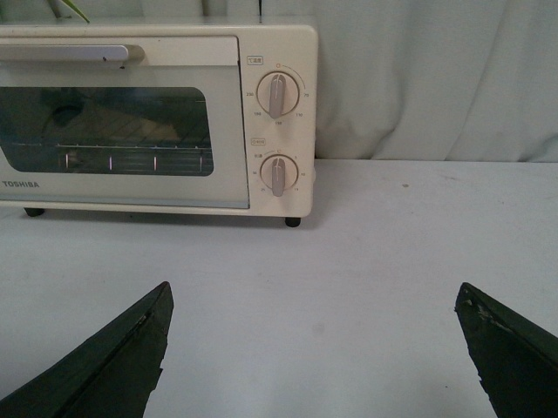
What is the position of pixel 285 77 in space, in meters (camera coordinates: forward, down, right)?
(0.286, -0.112, 0.005)

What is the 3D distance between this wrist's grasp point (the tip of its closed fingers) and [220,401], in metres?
0.167

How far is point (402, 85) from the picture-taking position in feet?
1.571

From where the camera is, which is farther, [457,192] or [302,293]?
[457,192]

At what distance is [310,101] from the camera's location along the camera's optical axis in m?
0.296

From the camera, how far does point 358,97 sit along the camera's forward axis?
1.616ft

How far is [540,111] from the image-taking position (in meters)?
0.493

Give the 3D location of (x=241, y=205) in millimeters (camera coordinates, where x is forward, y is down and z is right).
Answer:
(360, -8, -40)

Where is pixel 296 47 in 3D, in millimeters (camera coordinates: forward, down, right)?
(275, -132, 13)

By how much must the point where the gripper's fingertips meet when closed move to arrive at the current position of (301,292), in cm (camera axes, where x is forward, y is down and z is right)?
(21.0, 4.8, 1.2)

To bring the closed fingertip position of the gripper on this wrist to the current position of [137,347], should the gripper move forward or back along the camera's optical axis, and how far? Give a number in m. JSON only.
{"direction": "back", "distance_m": 0.022}

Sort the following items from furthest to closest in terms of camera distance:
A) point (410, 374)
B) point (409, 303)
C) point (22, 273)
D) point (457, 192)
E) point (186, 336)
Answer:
point (457, 192)
point (22, 273)
point (409, 303)
point (186, 336)
point (410, 374)

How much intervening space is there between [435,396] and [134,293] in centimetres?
25.2

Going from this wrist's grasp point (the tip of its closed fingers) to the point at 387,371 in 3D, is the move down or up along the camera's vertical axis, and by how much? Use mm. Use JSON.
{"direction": "down", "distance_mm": 90}

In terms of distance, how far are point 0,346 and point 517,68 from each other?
63.7 centimetres

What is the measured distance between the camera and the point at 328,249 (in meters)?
0.362

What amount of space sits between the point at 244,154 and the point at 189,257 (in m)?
0.118

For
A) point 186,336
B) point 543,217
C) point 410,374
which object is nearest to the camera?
point 410,374

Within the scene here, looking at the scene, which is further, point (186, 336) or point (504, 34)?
point (504, 34)

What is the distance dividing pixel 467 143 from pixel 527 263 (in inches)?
9.69

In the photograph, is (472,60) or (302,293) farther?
(472,60)

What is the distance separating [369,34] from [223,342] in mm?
411

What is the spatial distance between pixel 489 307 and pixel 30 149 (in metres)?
0.423

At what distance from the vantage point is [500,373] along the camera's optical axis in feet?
0.270

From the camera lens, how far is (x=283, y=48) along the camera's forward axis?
0.905 feet

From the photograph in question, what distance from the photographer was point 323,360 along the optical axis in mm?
251

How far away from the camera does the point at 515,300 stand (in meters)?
0.301
